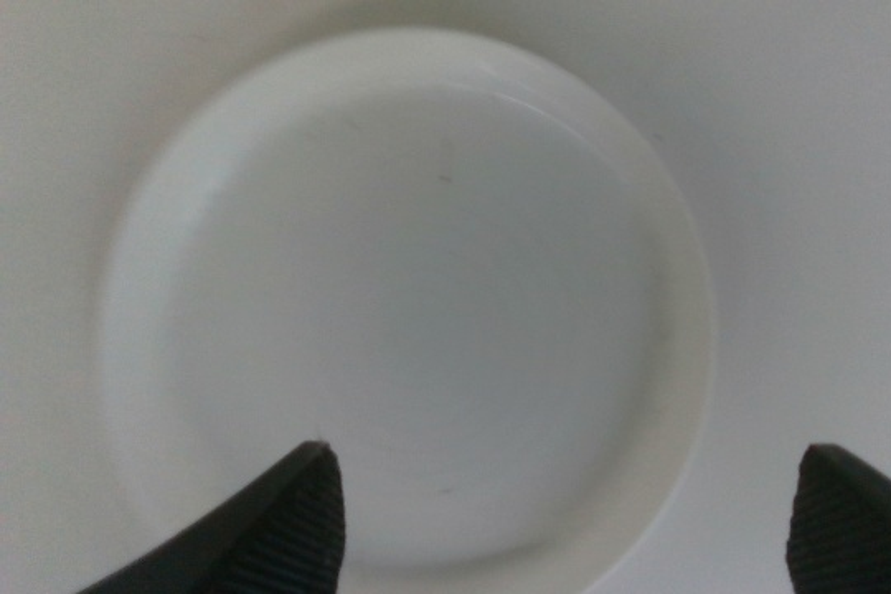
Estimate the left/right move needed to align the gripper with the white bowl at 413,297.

45 mm left, approximately.

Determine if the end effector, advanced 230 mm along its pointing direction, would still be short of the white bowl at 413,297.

no

